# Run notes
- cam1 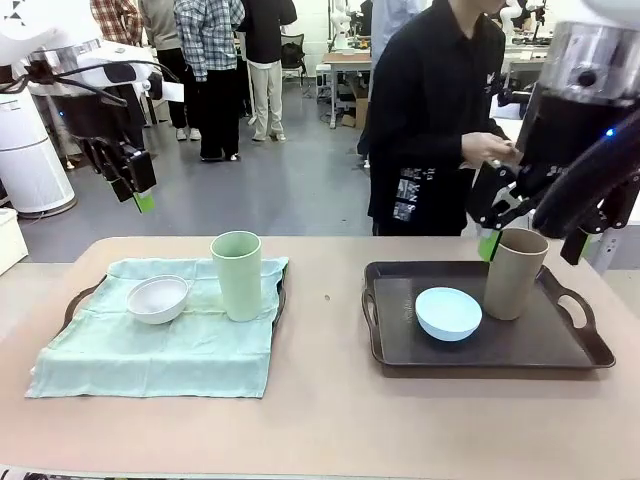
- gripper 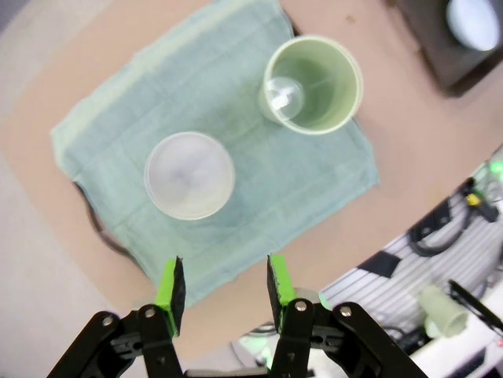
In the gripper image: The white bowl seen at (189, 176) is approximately 12 cm in width.
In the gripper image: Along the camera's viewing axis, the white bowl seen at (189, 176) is 41 cm out.
